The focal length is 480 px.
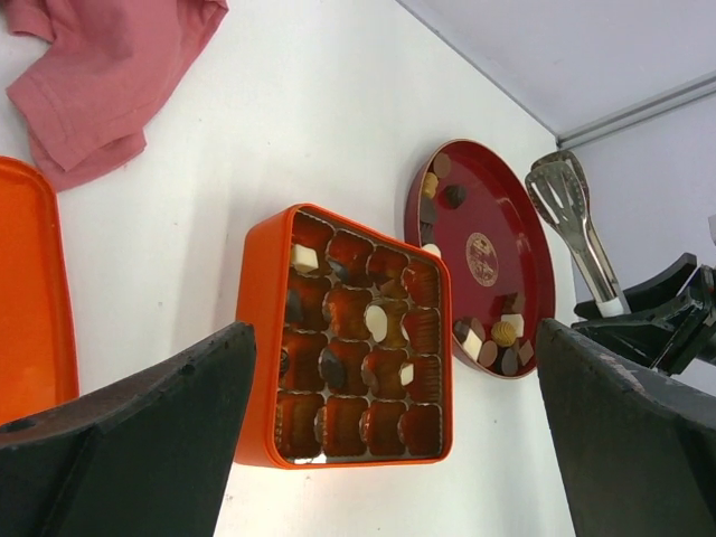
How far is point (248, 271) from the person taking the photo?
14.46 inches

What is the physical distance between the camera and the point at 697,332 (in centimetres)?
38.8

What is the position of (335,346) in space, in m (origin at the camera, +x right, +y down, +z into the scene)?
(-0.017, 0.061, 0.384)

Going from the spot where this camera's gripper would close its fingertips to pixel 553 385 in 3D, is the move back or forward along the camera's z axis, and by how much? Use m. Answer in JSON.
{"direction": "back", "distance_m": 0.022}

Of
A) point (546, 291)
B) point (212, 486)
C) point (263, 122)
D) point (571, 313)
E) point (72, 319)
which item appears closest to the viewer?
point (212, 486)

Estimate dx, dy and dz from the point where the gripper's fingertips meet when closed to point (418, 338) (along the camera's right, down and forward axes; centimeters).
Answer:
(4.6, 4.5, 29.4)

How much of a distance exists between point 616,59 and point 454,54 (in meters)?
0.277

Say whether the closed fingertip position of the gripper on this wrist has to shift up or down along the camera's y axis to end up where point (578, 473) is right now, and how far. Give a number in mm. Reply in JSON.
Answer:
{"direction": "down", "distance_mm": 29}

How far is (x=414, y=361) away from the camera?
435mm

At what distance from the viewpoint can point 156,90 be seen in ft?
1.088

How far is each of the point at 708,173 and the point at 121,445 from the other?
93.4 centimetres

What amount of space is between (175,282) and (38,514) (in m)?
0.291

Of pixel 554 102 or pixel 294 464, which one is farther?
pixel 554 102

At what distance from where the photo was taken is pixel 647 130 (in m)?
0.839

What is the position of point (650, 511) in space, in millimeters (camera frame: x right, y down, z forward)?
(50, 42, 77)

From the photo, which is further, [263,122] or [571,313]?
[571,313]

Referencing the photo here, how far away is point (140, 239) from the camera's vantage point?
332 millimetres

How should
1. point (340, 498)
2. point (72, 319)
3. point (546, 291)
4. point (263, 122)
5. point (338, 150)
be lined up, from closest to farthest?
point (72, 319) → point (340, 498) → point (263, 122) → point (338, 150) → point (546, 291)

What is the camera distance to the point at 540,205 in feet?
1.386

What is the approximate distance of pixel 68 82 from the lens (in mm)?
294

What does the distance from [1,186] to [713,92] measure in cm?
96.8

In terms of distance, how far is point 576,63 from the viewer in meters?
0.739

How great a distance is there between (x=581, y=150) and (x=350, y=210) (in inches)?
26.31

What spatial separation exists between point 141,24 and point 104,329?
0.625 feet

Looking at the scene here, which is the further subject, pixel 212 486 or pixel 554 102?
pixel 554 102

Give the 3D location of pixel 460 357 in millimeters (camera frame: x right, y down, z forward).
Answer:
(113, 98, 524)

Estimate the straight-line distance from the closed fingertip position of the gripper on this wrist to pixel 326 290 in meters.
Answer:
0.229
